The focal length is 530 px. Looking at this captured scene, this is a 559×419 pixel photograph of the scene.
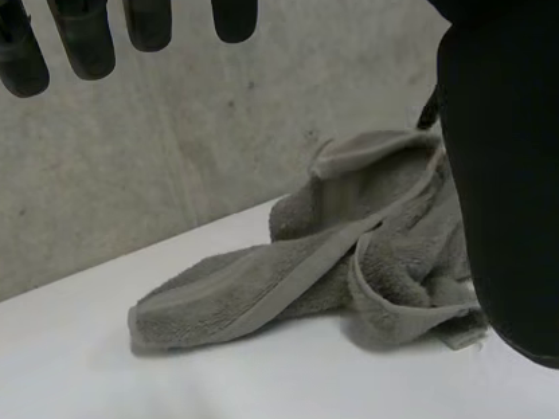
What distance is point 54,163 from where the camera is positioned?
663mm

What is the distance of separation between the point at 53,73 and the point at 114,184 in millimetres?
157

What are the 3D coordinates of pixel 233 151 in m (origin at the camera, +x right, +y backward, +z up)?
(-0.067, -0.765, 0.084)

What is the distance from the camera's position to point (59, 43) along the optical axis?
0.640 metres

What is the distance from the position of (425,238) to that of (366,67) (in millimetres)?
523

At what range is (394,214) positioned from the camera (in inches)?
15.68

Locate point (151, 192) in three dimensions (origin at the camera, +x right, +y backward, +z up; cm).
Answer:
(-17.8, -72.5, 2.3)

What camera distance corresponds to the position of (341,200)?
0.458 meters

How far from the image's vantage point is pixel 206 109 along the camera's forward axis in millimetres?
738

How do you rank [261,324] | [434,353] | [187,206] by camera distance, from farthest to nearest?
1. [187,206]
2. [261,324]
3. [434,353]

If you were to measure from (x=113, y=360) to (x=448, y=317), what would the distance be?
0.279 m

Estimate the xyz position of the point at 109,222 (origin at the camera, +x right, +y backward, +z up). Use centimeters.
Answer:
(-23.1, -70.7, -1.8)

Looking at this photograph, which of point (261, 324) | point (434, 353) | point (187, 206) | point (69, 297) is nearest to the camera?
point (434, 353)

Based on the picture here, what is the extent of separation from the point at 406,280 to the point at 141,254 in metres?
0.446

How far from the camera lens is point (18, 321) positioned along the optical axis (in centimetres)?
58.1

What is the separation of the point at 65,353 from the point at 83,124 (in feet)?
1.037

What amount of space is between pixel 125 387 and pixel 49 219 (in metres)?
0.349

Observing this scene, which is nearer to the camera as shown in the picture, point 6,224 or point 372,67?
point 6,224

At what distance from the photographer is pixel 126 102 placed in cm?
69.0

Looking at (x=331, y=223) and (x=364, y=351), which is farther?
(x=331, y=223)

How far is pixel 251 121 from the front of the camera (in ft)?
2.524

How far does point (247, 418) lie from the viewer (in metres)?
0.333

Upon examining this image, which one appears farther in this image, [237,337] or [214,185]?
[214,185]
